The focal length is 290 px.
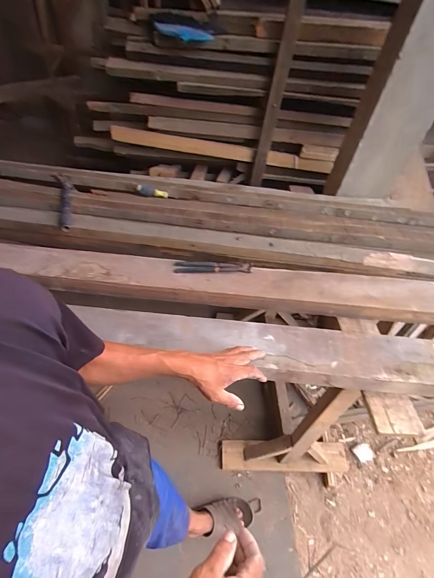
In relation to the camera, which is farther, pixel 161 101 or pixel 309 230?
pixel 161 101

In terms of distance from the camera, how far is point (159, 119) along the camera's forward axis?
55.02 inches

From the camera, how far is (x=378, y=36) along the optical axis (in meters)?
1.093

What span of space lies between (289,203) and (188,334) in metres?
0.630

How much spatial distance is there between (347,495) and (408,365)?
0.986 m

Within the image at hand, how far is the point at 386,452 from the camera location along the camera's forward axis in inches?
55.27

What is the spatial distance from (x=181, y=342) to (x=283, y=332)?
24.4 centimetres

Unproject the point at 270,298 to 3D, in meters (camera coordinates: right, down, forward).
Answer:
(0.145, 0.026, 0.787)

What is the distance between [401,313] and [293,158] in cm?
100.4

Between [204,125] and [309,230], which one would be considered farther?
[204,125]

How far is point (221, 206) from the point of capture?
3.481ft

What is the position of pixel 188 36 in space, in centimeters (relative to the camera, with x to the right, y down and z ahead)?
(-11.0, -98.1, 112.9)

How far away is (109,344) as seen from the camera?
52.5 centimetres

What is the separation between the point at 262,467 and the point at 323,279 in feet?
3.029

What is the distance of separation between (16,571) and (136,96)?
5.279ft

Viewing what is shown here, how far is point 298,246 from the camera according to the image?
0.898 metres

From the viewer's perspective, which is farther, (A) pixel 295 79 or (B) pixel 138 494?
(A) pixel 295 79

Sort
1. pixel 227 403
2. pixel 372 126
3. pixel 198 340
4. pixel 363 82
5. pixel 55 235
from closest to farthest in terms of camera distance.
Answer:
pixel 227 403
pixel 198 340
pixel 55 235
pixel 372 126
pixel 363 82

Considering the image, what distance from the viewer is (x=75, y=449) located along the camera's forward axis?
0.286 metres

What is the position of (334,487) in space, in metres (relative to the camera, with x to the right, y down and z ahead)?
(0.521, 0.882, 1.292)

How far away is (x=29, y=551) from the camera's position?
0.756ft

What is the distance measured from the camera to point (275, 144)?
1.423 m

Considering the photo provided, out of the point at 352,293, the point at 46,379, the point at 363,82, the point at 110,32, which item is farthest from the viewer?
the point at 110,32
